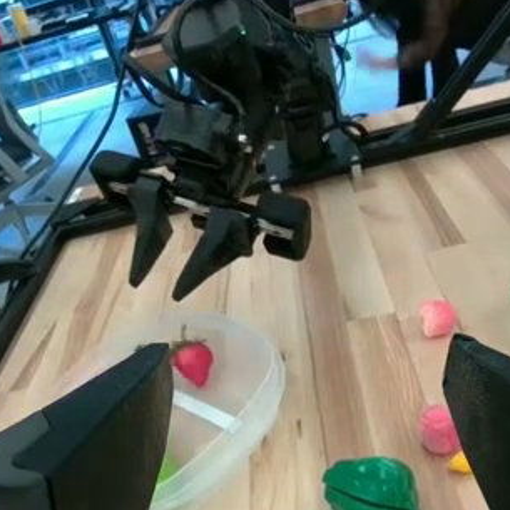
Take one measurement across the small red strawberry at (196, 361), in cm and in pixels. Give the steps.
True size ≈ 3.7 cm
Edge pixels: (178, 342), (208, 373)
Size in the image = √((208 − 178)² + (373 − 342)²) = 43 px
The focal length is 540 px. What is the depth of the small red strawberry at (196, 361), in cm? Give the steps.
Depth = focal length × true size ÷ size in the image = 540 × 3.7 ÷ 43 = 46.5 cm
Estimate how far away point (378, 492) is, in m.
0.296
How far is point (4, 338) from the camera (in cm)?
58.5
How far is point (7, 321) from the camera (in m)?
0.603
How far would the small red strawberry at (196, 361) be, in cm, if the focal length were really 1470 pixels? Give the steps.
Depth = focal length × true size ÷ size in the image = 1470 × 3.7 ÷ 43 = 126.5 cm
